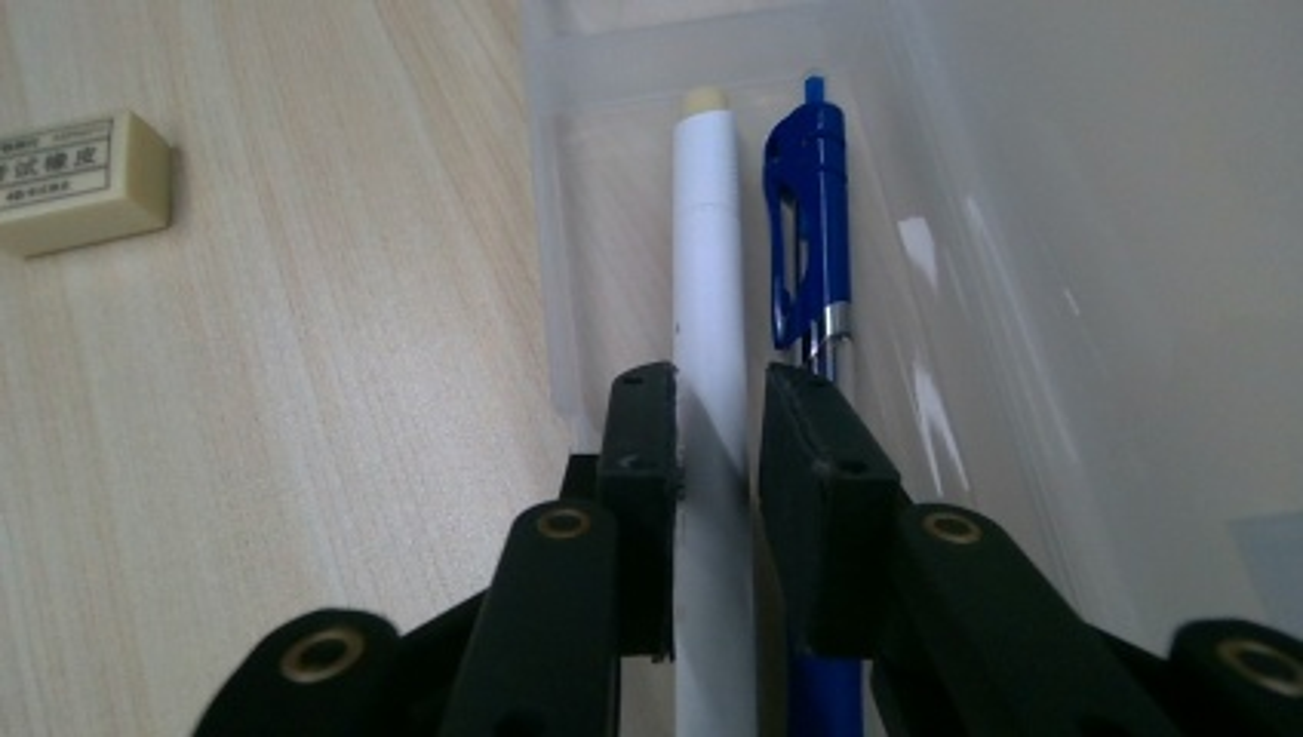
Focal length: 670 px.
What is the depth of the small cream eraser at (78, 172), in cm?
13.5
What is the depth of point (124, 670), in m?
0.11
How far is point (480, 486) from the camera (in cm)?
12.2
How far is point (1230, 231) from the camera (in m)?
0.13
